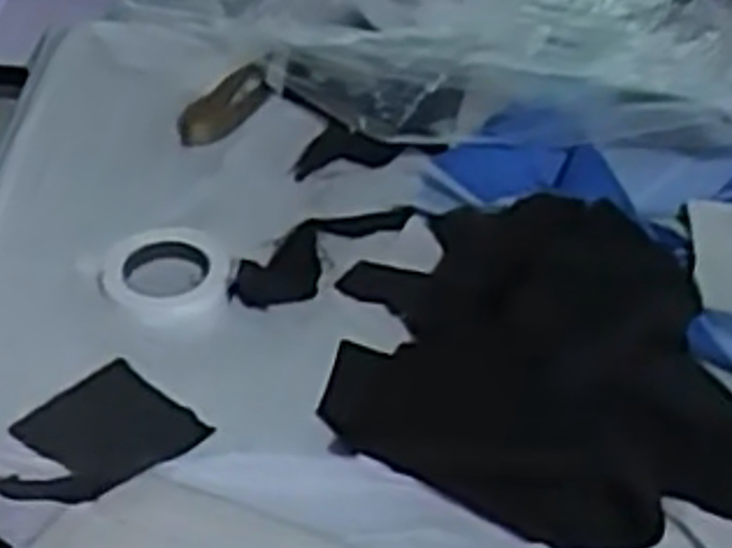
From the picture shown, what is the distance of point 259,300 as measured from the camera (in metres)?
0.589

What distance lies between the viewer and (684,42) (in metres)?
0.793

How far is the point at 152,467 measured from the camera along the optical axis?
1.633ft

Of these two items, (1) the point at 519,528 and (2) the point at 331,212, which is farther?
(2) the point at 331,212

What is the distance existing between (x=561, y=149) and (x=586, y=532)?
22.3 centimetres

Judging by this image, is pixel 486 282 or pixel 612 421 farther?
pixel 486 282

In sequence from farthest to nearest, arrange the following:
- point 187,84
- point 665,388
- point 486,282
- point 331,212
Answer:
1. point 187,84
2. point 331,212
3. point 486,282
4. point 665,388

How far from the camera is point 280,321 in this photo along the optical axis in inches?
22.90

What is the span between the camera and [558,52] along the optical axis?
0.665 metres

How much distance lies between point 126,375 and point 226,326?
0.053 metres

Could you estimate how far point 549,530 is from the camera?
491 mm

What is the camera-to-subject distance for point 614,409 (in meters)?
0.516

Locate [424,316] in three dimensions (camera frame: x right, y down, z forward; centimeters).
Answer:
(2.6, 1.9, 58.6)

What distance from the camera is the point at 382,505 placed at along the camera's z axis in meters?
0.496

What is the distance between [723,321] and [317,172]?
8.66 inches

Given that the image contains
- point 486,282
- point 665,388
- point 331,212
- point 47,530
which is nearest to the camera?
point 47,530

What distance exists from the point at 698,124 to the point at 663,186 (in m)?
0.034

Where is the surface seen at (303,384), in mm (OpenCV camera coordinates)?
(-26, 47, 544)

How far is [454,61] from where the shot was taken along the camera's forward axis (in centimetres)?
70.5

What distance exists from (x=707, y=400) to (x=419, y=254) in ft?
0.510

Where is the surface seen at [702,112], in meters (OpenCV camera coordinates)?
(0.156, -0.075, 0.613)

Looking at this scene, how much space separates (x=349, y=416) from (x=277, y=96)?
0.253m

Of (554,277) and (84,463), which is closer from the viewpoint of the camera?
(84,463)
